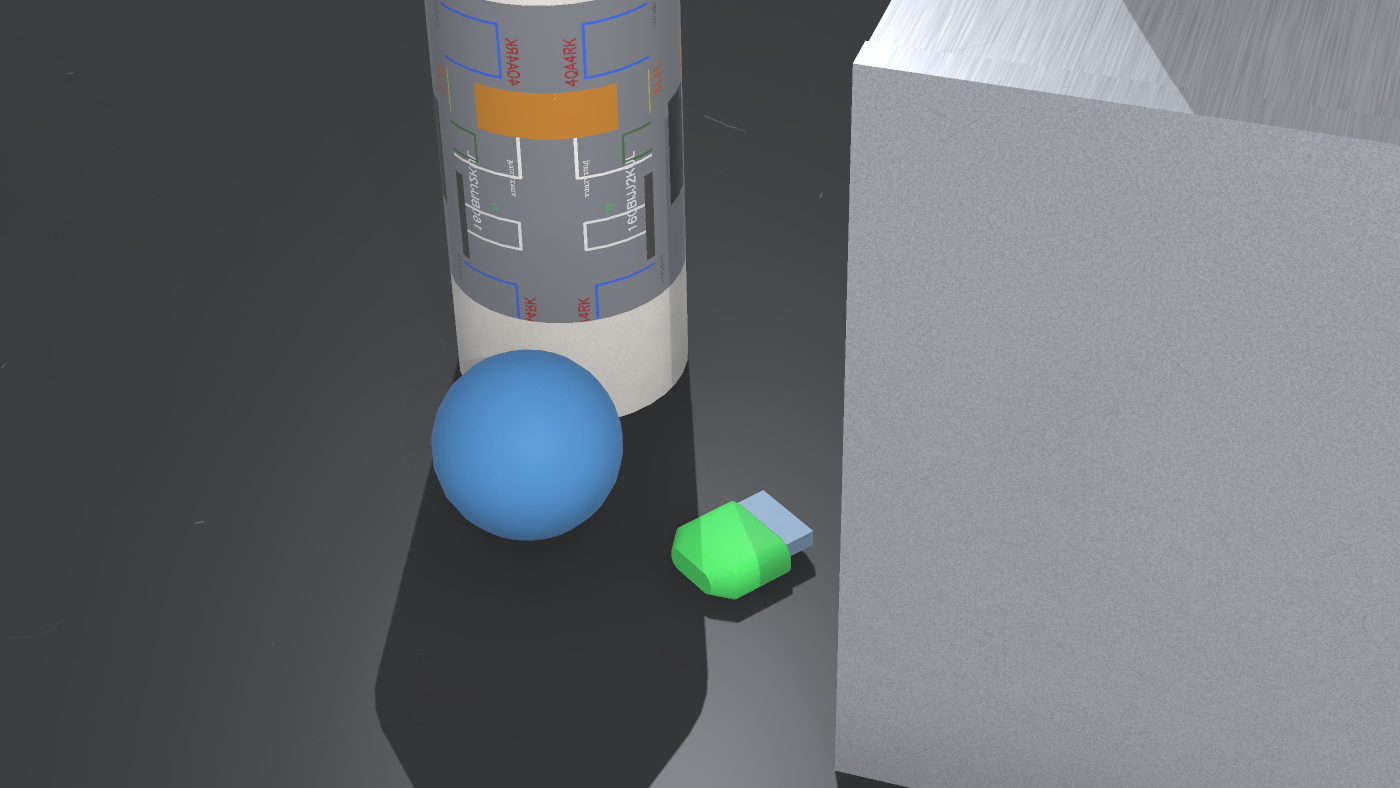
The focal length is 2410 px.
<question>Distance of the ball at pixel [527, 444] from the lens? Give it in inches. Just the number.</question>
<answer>27.1</answer>
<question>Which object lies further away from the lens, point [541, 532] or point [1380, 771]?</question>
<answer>point [541, 532]</answer>
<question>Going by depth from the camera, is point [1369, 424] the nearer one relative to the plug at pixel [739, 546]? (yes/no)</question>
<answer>yes</answer>
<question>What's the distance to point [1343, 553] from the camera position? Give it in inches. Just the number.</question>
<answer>21.7</answer>
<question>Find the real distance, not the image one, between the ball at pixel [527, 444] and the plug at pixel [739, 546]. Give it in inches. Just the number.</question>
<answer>2.7</answer>
